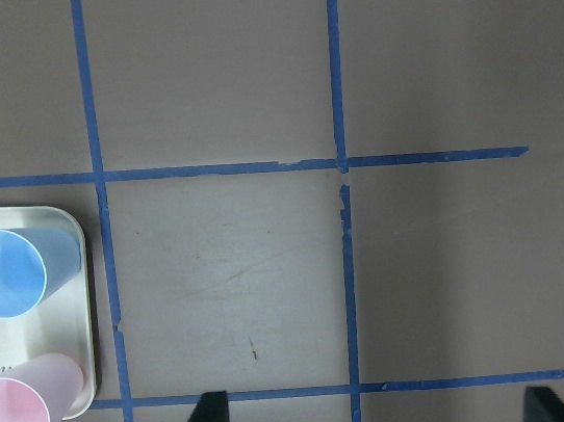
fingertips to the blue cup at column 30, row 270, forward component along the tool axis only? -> It's 31.0 centimetres.
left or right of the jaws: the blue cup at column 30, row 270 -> left
